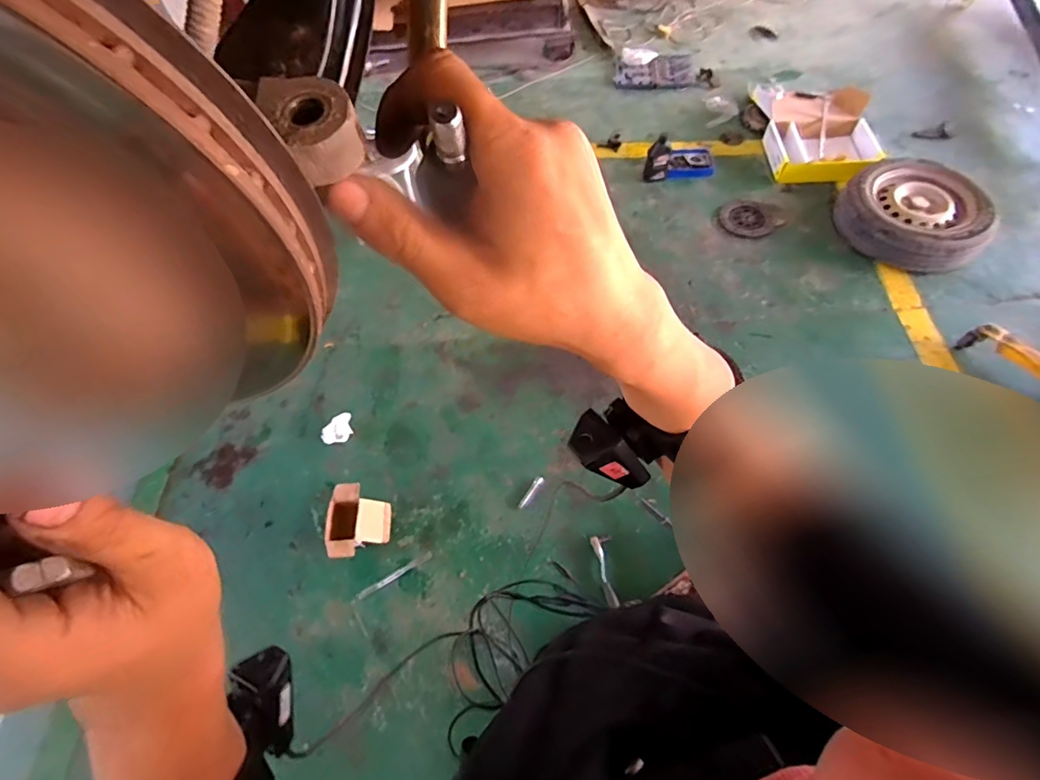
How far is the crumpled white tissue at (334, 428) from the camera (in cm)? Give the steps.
Opposite edges: (321, 431), (353, 431)
Real size ≈ 11.2 cm
Size in pixels = 353 - 321 = 32 px
Focal length ≈ 490 px
Depth = focal length * real size / size in pixels = 490 * 11.2 / 32 = 171.5 cm
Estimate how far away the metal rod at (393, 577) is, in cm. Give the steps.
Opposite edges: (354, 600), (431, 554)
Real size ≈ 27.3 cm
Size in pixels = sqrt((431 - 354)^2 + (600 - 554)^2) = 90 px
Depth = focal length * real size / size in pixels = 490 * 27.3 / 90 = 148.6 cm
